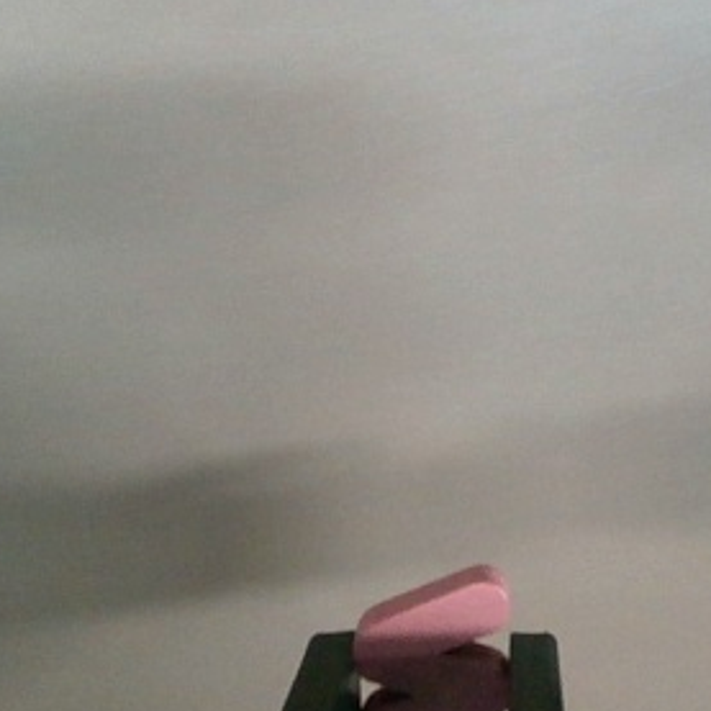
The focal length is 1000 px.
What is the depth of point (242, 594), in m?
0.242
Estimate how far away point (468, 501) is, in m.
0.243
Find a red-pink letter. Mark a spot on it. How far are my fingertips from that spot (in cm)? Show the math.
Where the fingertips would meet: at (433, 681), depth ≈ 16.4 cm
Red-pink letter: at (437, 607), depth ≈ 14.6 cm
Ahead = object depth - fingertip depth = 14.6 - 16.4 = -1.8 cm
Right of the fingertips ≈ 0.2 cm
Down from the fingertips ≈ -1.7 cm
Total distance = √(ahead² + right² + down²) = √((-1.8)² + 0.2² + (-1.7)²) = 2.5 cm
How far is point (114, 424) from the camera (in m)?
0.227
